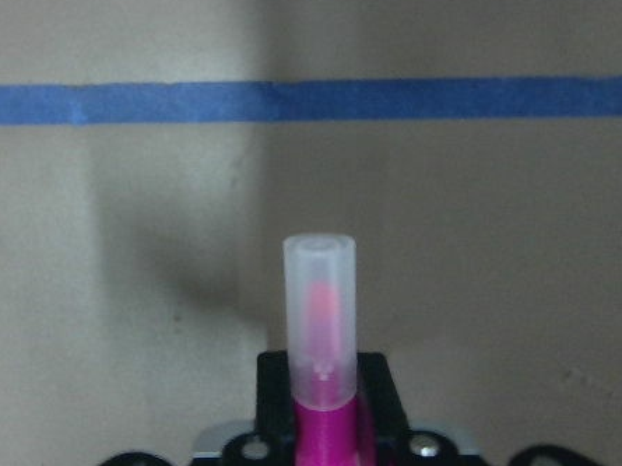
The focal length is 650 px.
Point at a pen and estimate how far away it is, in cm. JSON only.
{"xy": [317, 259], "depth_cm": 14.0}
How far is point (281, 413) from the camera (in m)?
0.126
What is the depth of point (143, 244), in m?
0.168
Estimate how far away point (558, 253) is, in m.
0.165
